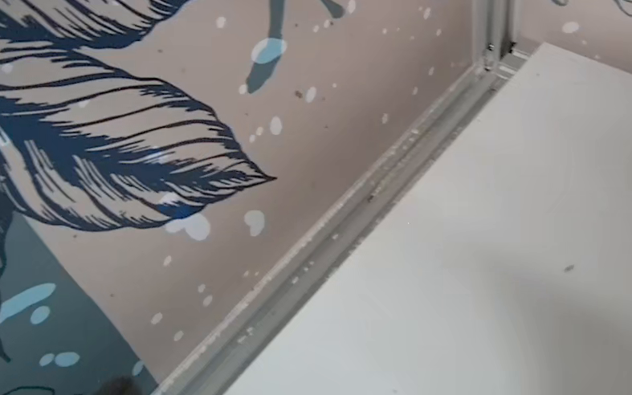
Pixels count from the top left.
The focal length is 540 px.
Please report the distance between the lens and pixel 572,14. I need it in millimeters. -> 520 millimeters.
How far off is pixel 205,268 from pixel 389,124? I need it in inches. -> 8.5 inches.
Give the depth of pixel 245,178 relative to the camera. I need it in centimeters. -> 42.3 centimeters.
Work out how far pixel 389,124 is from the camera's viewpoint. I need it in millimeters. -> 537 millimeters.
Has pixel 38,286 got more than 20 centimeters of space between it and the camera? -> Yes.
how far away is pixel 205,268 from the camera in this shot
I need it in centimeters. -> 43.5 centimeters.
